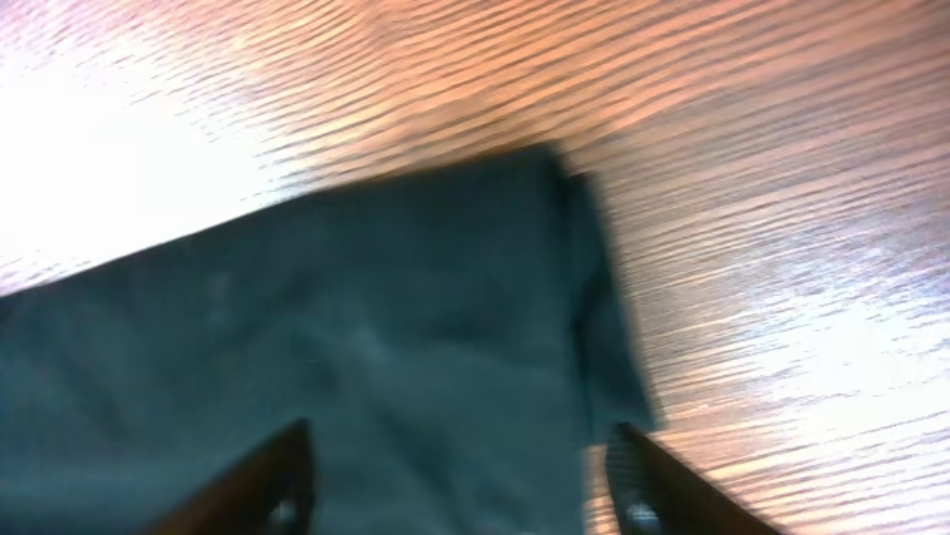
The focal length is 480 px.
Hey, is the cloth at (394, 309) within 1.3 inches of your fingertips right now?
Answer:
No.
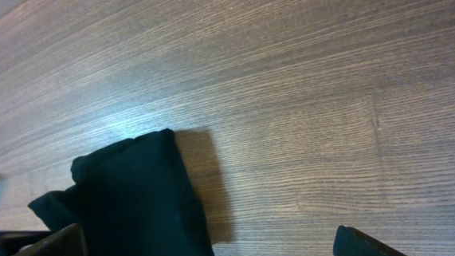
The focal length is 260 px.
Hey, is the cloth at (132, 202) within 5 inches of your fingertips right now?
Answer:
No.
